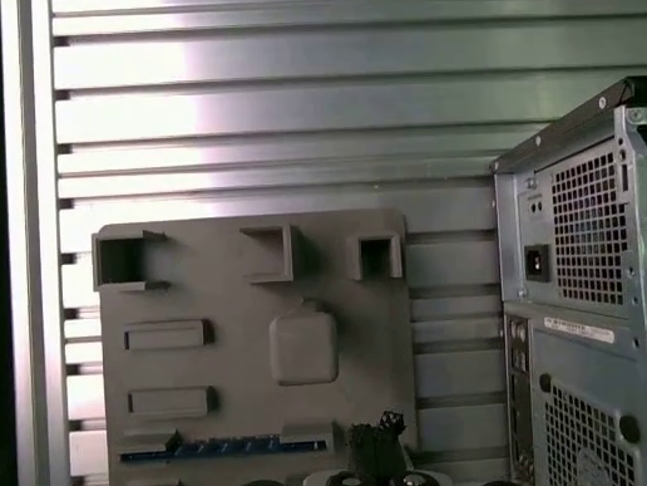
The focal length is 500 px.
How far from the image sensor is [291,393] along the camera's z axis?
349mm

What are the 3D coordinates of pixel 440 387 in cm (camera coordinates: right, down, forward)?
(8.5, 10.5, 35.5)

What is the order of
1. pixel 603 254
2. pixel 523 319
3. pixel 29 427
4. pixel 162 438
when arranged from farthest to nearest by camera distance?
pixel 29 427 > pixel 162 438 > pixel 523 319 > pixel 603 254

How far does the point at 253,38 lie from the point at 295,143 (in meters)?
0.084

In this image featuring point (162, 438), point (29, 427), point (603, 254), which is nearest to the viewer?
point (603, 254)

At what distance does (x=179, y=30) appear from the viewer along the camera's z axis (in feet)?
1.213

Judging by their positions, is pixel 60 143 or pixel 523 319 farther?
pixel 60 143

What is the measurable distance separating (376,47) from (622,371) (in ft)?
0.889

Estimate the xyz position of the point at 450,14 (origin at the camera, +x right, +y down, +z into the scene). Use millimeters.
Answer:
(95, -170, 367)

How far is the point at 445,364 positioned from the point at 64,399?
275 millimetres

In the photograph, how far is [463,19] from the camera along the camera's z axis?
367 mm

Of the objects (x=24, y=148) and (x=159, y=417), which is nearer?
(x=159, y=417)

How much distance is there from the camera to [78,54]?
0.370 metres

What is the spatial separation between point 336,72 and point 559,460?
29.1 centimetres

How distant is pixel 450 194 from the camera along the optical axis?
36.2 centimetres

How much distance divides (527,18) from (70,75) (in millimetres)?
340

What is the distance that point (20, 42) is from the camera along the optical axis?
37.1cm

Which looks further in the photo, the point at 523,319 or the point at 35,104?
the point at 35,104

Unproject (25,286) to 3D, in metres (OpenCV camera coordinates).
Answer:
(-0.213, 0.032, 0.361)

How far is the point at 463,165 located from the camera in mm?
362

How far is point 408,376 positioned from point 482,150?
6.81 inches

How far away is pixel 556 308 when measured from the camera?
0.948 feet

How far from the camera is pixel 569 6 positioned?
367 mm
